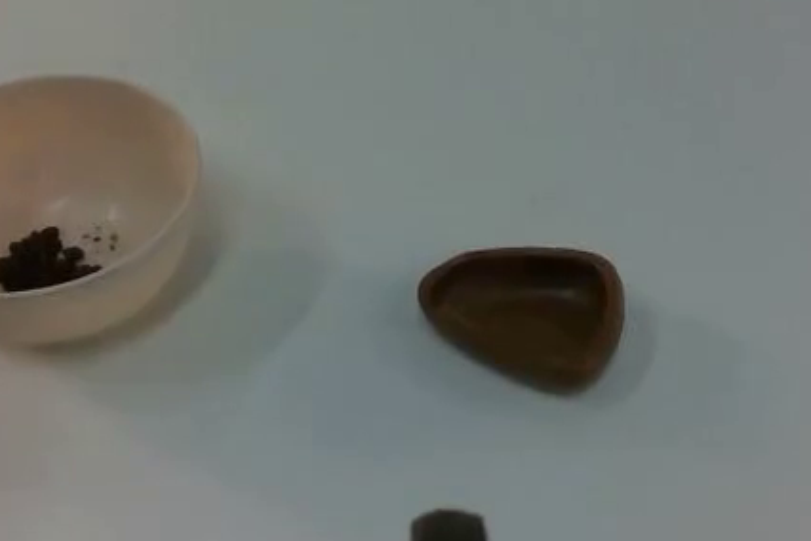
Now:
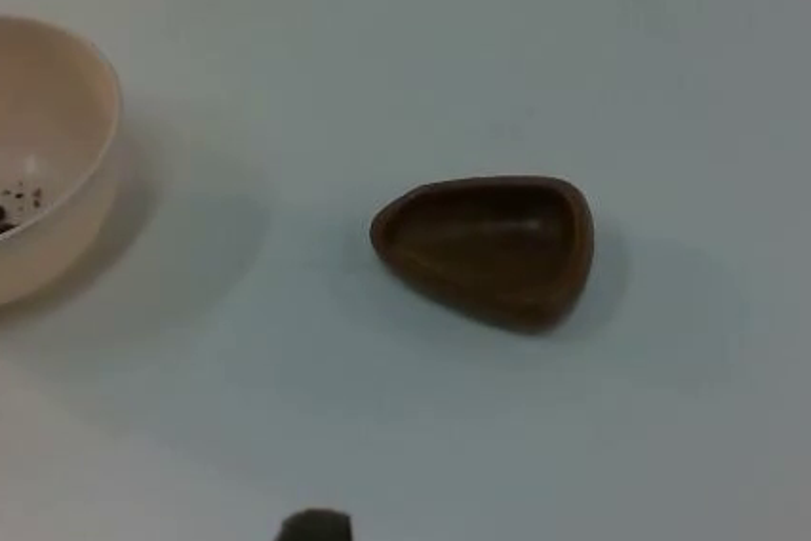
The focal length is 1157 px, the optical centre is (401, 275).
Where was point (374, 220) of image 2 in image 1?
[422, 281]
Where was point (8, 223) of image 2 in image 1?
[87, 265]
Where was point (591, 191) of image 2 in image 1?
[623, 266]
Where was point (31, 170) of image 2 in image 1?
[112, 218]
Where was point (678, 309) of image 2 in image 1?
[700, 380]
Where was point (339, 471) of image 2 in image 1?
[381, 510]
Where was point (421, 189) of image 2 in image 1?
[466, 255]
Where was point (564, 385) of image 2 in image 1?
[591, 444]
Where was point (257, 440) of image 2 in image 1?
[307, 478]
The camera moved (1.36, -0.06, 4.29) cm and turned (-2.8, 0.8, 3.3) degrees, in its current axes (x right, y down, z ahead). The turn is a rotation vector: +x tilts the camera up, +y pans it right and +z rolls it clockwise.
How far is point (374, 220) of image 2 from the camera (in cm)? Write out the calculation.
In image 1: (422, 281)
Lens distortion: small
Corrected for the turn = (422, 281) rotated by (2.8, -0.8, -3.3) degrees = (405, 224)
Disparity in x = 405 − 374 = 31 px
Pixels from centre = 405 − 401 = 4 px
Depth = (focal length × move right − pixels from centre × move ahead) ÷ disparity = (1157 × 1.36 − 4 × 4.29) ÷ 31 = (1573.52 − 17.16) ÷ 31 = 1556.36 ÷ 31 = 50.2 cm
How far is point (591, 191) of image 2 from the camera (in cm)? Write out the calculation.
In image 1: (623, 266)
Lens distortion: small
Corrected for the turn = (623, 266) rotated by (2.8, -0.8, -3.3) degrees = (604, 197)
Disparity in x = 604 − 591 = 13 px
Pixels from centre = 604 − 401 = 203 px
Depth = (focal length × move right − pixels from centre × move ahead) ÷ disparity = (1157 × 1.36 − 203 × 4.29) ÷ 13 = (1573.52 − 870.87) ÷ 13 = 702.65 ÷ 13 = 54.0 cm
